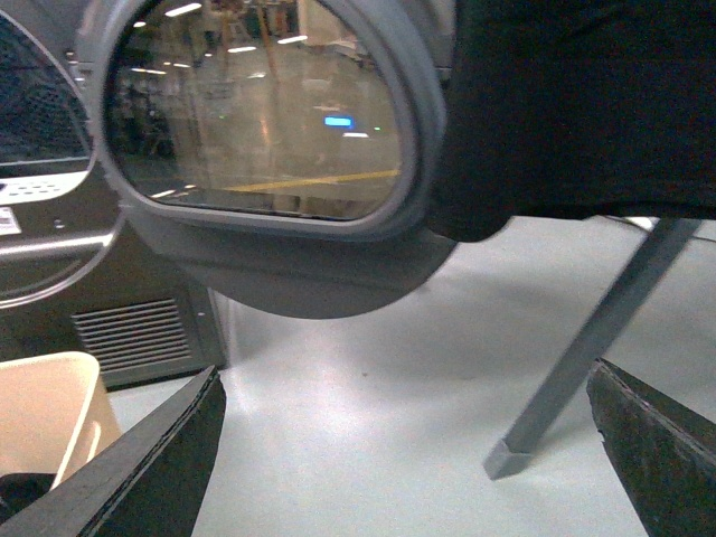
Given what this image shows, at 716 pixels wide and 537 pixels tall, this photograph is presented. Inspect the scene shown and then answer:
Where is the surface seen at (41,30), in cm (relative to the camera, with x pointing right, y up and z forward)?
(-41.1, 31.7, 57.5)

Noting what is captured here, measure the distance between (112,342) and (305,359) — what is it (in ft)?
1.163

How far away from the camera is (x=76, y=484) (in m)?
0.063

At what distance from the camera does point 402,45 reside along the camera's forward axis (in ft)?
1.089

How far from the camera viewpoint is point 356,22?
330mm

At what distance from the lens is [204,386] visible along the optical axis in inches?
3.64

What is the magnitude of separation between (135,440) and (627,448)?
8.9 centimetres

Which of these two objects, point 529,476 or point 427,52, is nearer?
point 427,52

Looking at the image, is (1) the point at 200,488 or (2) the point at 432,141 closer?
(1) the point at 200,488

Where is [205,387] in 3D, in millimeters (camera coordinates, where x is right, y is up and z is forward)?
(-32, -23, 92)

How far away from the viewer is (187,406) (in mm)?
81

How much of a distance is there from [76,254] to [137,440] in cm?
74.0

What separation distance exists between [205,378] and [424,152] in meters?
0.305

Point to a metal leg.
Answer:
(593,337)

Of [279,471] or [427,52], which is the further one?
[279,471]

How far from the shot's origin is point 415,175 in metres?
0.370

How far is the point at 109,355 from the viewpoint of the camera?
77.5 cm

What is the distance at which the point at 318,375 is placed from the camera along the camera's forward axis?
0.876 m

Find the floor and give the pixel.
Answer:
(369, 449)
